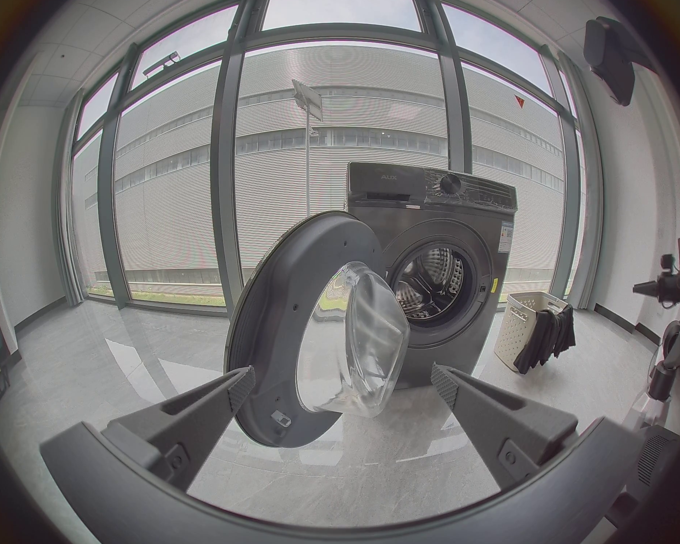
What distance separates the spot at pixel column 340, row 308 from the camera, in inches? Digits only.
10.4
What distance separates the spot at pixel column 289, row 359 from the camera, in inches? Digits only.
8.2
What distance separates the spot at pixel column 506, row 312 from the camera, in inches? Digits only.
30.5
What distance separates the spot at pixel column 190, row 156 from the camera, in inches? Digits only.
38.5
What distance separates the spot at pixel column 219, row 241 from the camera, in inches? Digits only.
39.8
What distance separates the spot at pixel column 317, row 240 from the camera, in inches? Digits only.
8.9
